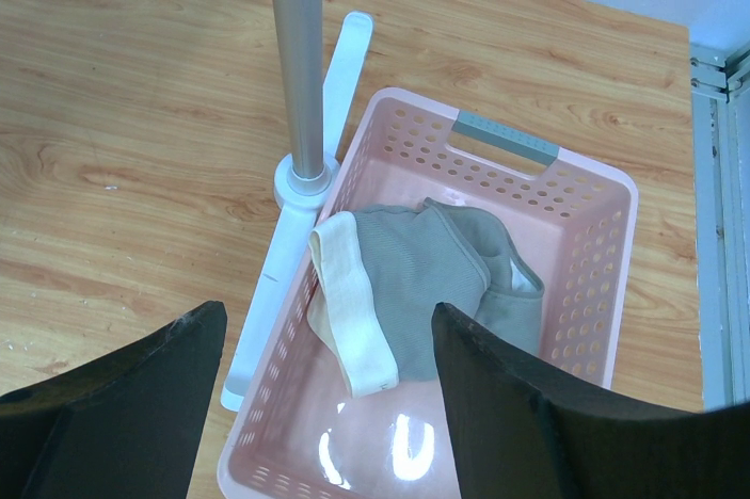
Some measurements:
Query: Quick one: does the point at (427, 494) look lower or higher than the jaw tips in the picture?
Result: lower
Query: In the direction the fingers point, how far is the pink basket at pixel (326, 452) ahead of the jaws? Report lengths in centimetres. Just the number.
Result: 2.3
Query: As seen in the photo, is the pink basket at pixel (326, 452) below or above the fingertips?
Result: below
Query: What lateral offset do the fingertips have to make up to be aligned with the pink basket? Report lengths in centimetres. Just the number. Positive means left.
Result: 0.9
